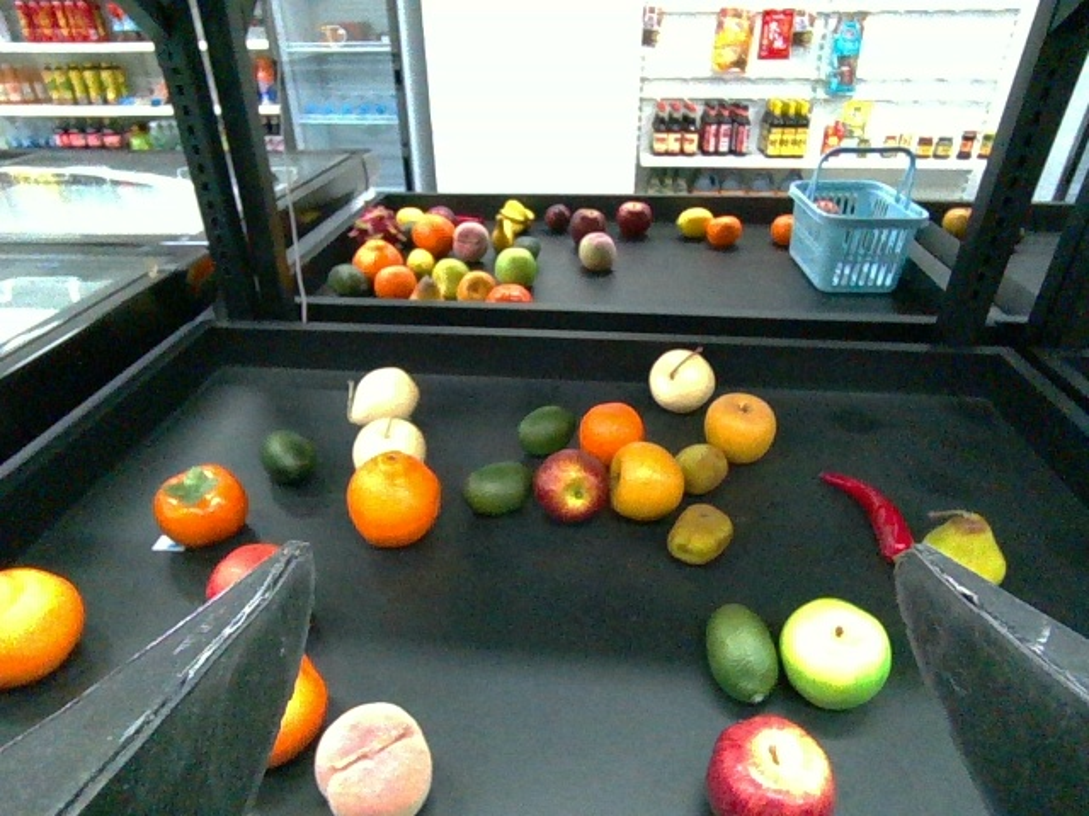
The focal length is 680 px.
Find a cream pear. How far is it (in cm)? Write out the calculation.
Location: (681, 379)
Opposite edges: (658, 404), (704, 358)
Size in the image = sqrt((704 - 658)**2 + (404 - 358)**2) = 65 px
Real size ~ 9.4 cm
Depth = focal length * real size / size in the image = 680 * 9.4 / 65 = 98.3 cm
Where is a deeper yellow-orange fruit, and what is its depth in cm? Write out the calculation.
Location: (647, 481)
Opposite edges: (647, 441), (647, 521)
Size in the image = 521 - 441 = 80 px
Real size ~ 9.2 cm
Depth = focal length * real size / size in the image = 680 * 9.2 / 80 = 78.2 cm
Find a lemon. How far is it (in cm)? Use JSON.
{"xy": [695, 223], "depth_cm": 184.0}
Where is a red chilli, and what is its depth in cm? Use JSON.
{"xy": [887, 521], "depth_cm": 74.6}
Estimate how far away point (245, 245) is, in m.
1.067
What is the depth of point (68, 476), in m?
0.786
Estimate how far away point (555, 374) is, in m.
1.095
